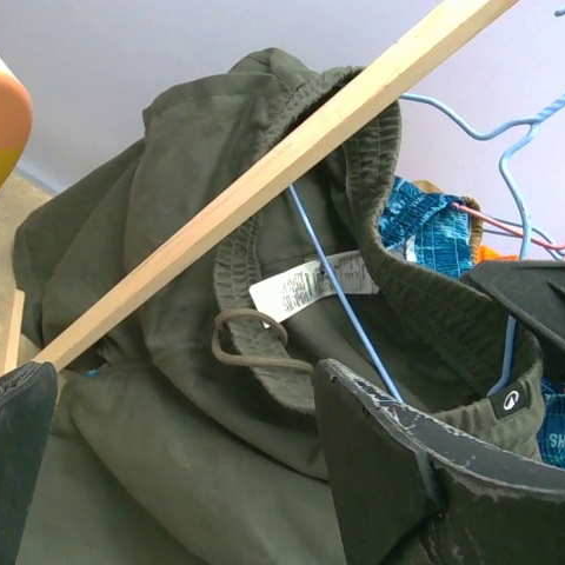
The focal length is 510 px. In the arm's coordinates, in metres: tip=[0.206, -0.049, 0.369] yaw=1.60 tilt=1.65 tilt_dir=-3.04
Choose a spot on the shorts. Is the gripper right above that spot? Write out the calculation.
Shorts: at (175, 389)
Spot straight below the gripper: left of the picture
Error right in the picture ≈ 0.128 m
Error up in the picture ≈ 0.152 m
Picture right, in the arm's axes = (cos(yaw), sin(yaw)) = (cos(1.60), sin(1.60)) = (-0.029, 1.000)
Picture up, in the arm's axes = (-sin(yaw), cos(yaw)) = (-1.000, -0.029)
Move = error right × picture right + error up × picture up = 0.128 × (-0.029, 1.000) + 0.152 × (-1.000, -0.029) = (-0.156, 0.124) m
New position = tip + move = (0.206, -0.049) + (-0.156, 0.124) = (0.050, 0.075) m
Length of the move = √((-0.156)² + 0.124²) = 0.199 m
Lined up (within 0.02 m)? 0.199 ≥ 0.02, so no
